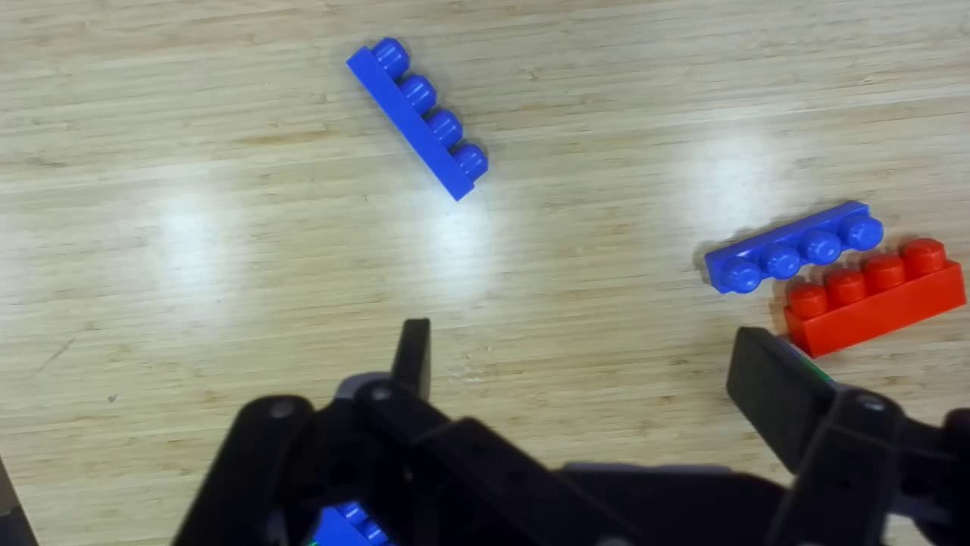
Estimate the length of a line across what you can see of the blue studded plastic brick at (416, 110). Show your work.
Physical span ≈ 12.1 cm
Edges: (369, 48), (473, 185)
Apparent span = √((473 - 369)² + (185 - 48)²) = 172 px
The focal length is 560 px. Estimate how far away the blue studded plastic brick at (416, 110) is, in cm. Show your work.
Distance = focal length × physical span / apparent span = 560 × 12.1 / 172 = 39.4 cm
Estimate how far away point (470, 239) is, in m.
0.468
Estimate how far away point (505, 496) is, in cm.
8.1
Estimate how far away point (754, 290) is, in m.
0.450
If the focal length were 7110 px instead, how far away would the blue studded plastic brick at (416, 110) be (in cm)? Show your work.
Distance = focal length × physical span / apparent span = 7110 × 12.1 / 172 = 500.2 cm
